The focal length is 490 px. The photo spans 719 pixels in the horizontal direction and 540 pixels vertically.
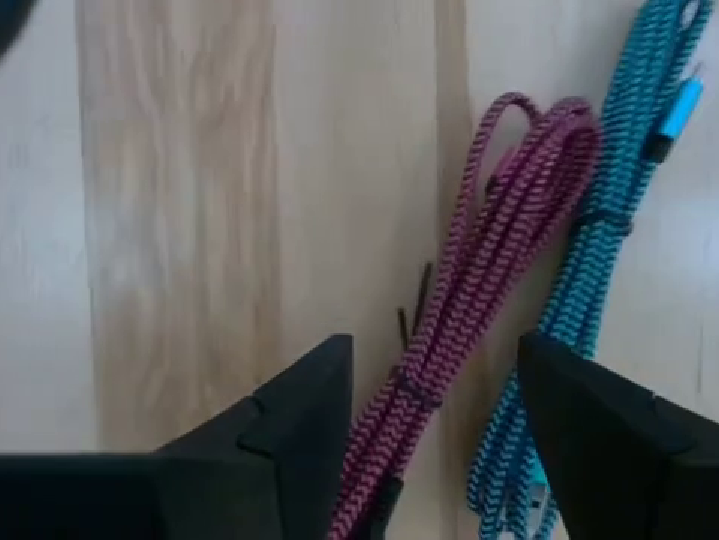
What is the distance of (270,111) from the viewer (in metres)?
0.130

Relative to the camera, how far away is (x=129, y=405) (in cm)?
12.9

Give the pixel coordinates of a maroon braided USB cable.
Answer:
(511,212)

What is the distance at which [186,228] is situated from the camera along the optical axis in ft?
0.423

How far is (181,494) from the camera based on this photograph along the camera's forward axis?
0.127 feet

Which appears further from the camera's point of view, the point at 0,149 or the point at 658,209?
the point at 658,209

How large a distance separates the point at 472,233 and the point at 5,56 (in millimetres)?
123

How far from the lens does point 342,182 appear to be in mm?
134

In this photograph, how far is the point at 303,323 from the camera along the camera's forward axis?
5.30 inches

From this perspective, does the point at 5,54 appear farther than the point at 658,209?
No

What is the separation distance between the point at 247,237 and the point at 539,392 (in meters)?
0.082

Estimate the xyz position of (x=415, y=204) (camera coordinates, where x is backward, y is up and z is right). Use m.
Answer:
(-0.137, 0.018, 0.016)

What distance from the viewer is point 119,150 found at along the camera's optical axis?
12.6cm

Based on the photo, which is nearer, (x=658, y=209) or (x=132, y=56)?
(x=132, y=56)

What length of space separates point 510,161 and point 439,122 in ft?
0.075

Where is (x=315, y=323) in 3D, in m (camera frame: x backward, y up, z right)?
(-0.135, -0.015, -0.012)

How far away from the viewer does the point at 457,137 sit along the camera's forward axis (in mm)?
138

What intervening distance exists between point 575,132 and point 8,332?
0.157 meters
